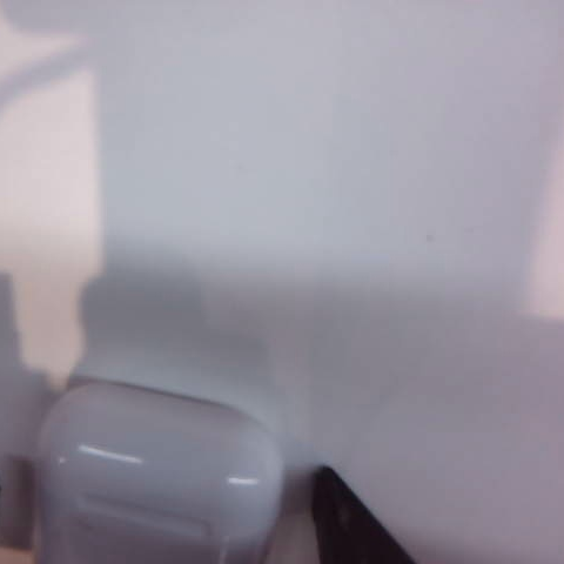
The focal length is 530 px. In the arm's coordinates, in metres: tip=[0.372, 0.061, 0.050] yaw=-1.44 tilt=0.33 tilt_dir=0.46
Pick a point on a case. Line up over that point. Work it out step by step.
Case: at (160, 482)
Where the gripper would land: (157, 488)
Gap right in the picture ≈ 0.002 m
Gap up in the picture ≈ 0.006 m
Picture right, in the arm's axes = (cos(yaw), sin(yaw)) = (cos(-1.44), sin(-1.44)) = (0.130, -0.991)
Picture up, in the arm's axes = (-sin(yaw), cos(yaw)) = (0.991, 0.130)
Move = gap right × picture right + gap up × picture up = 0.002 × (0.130, -0.991) + 0.006 × (0.991, 0.130) = (0.006, -0.001) m
Target = tip + move = (0.372, 0.061) + (0.006, -0.001) = (0.378, 0.060) m
Distance to move = √(0.006² + (-0.001)²) = 0.006 m
Lined up already (within 0.02 m)? 0.006 < 0.02, so yes
